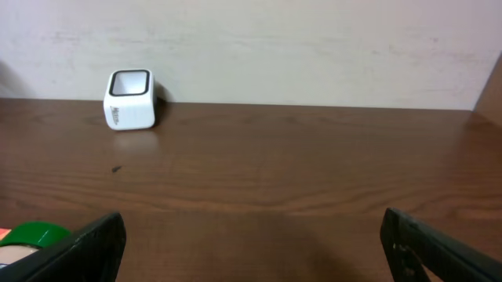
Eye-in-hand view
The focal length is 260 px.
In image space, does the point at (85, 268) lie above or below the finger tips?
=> below
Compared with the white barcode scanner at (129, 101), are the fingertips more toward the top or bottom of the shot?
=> bottom
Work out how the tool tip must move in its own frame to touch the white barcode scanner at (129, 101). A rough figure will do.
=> 9 inches to the left, 2 inches down and 15 inches forward
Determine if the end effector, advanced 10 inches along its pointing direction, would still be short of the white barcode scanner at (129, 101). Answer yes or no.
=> yes
